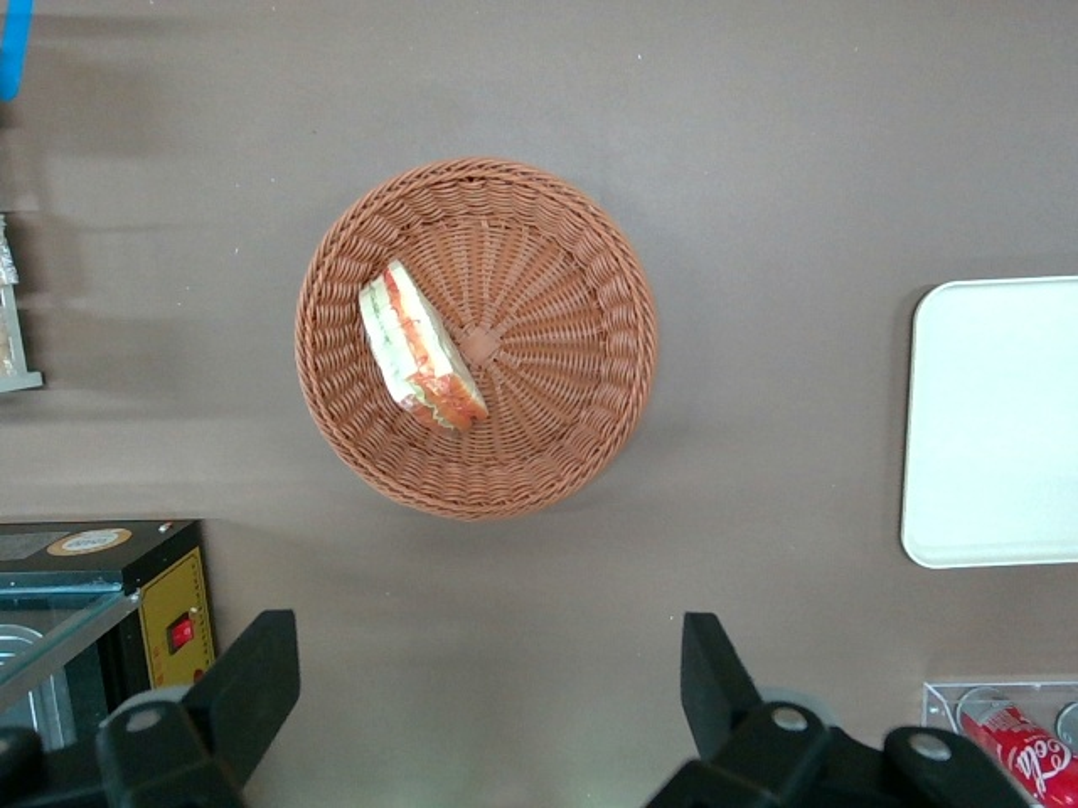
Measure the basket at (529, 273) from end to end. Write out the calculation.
True span ~ 29.2 cm
Edge pixels: (476, 159), (476, 519)
Span in pixels = 519 - 159 = 360 px
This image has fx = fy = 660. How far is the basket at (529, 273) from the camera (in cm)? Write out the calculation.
Distance = focal length * true span / span in pixels = 660 * 29.2 / 360 = 53.5 cm
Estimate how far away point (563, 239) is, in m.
0.549
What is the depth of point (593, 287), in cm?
56.1
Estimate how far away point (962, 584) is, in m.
0.625
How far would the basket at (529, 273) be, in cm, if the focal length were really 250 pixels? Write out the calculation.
Distance = focal length * true span / span in pixels = 250 * 29.2 / 360 = 20.3 cm
